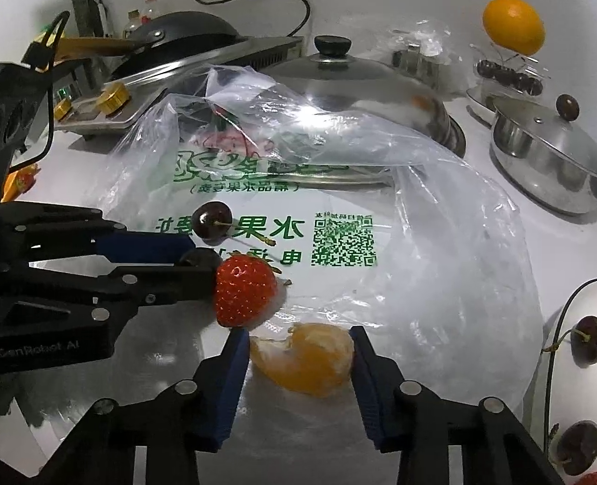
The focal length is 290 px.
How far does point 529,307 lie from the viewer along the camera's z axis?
0.092 m

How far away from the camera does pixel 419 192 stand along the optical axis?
6.26 inches

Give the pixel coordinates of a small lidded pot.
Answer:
(553,159)

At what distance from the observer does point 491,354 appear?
0.292ft

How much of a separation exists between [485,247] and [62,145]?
0.698 metres

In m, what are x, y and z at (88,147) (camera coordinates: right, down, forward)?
(-0.360, -0.170, 0.375)

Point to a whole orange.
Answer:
(513,24)

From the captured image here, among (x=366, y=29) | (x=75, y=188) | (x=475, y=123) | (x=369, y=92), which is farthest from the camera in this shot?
(x=366, y=29)

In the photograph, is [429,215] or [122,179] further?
[122,179]

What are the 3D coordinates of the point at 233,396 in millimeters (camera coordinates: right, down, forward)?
(-21, 49, 81)

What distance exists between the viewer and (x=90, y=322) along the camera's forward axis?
0.074 metres

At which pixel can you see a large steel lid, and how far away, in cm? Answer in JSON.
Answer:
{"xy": [362, 84], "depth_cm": 25.2}

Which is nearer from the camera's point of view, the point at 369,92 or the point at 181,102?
the point at 181,102

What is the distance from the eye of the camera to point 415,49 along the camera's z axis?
323mm

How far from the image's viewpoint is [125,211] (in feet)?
0.617

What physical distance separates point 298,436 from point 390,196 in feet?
0.584

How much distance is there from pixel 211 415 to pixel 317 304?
98mm

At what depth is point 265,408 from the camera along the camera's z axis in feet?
0.377

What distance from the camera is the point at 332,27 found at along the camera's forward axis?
0.468 metres

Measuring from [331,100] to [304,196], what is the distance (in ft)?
0.353

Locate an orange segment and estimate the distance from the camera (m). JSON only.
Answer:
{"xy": [306, 359], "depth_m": 0.105}
